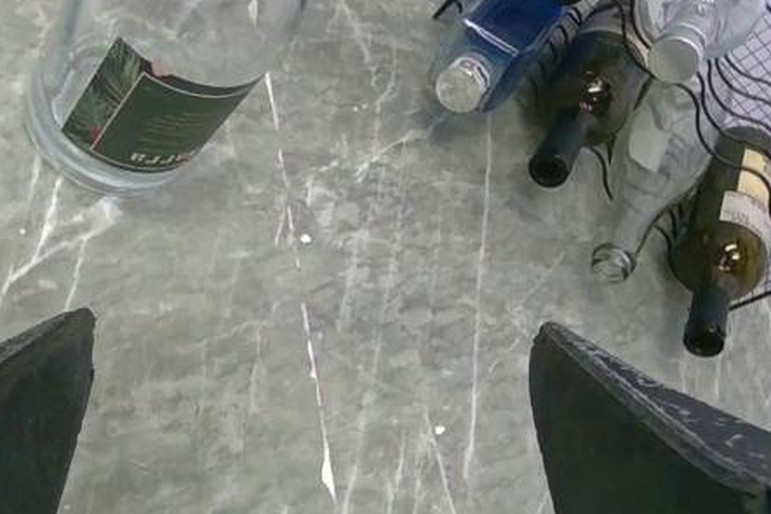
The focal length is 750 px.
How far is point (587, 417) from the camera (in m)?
0.116
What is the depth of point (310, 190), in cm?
48.0
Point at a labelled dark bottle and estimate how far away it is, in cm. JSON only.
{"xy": [719, 257], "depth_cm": 62.4}
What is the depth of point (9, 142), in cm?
37.9
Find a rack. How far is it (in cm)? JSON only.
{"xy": [770, 89], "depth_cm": 85.3}
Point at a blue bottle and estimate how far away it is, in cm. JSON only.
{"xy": [479, 46], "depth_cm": 54.9}
